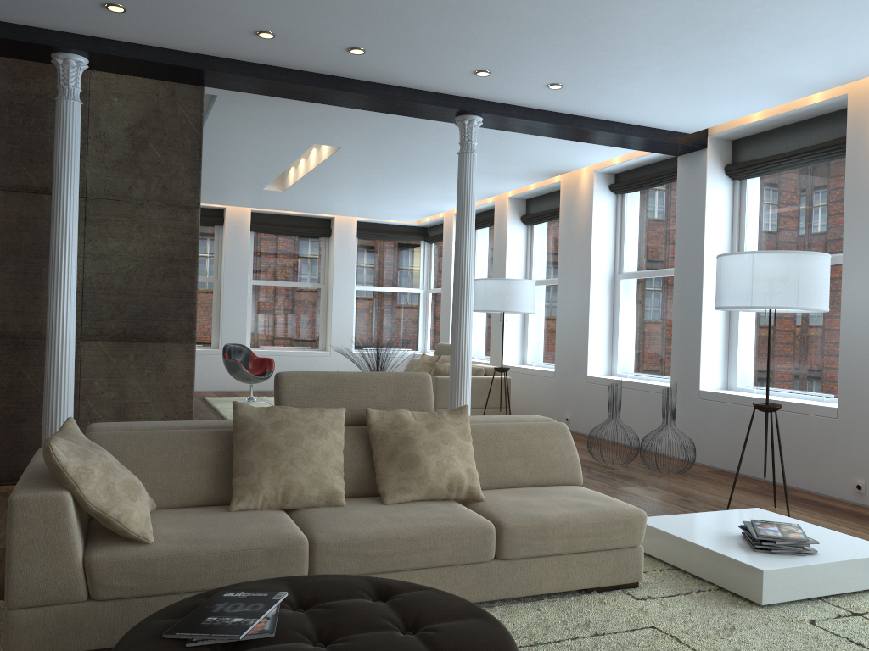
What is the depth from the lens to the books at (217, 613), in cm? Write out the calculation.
Opposite edges: (163, 636), (287, 593)
Real span parallel to the image plane ≈ 36.1 cm
Apparent span = √((287 − 163)² + (636 − 593)²) = 131 px
Focal length ≈ 750 px
Distance from the camera = focal length × real span / apparent span = 750 × 36.1 / 131 = 206.7 cm
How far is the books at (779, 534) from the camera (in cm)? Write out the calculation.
Opposite edges: (748, 539), (816, 540)
Real span parallel to the image plane ≈ 32.5 cm
Apparent span = √((816 − 748)² + (540 − 539)²) = 68 px
Distance from the camera = focal length × real span / apparent span = 750 × 32.5 / 68 = 358.5 cm
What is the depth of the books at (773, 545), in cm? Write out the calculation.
Opposite edges: (746, 540), (814, 553)
Real span parallel to the image plane ≈ 33.3 cm
Apparent span = √((814 − 746)² + (553 − 540)²) = 69 px
Distance from the camera = focal length × real span / apparent span = 750 × 33.3 / 69 = 362.0 cm
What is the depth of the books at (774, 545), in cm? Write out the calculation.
Opposite edges: (743, 537), (817, 553)
Real span parallel to the image plane ≈ 35.8 cm
Apparent span = √((817 − 743)² + (553 − 537)²) = 76 px
Distance from the camera = focal length × real span / apparent span = 750 × 35.8 / 76 = 353.3 cm
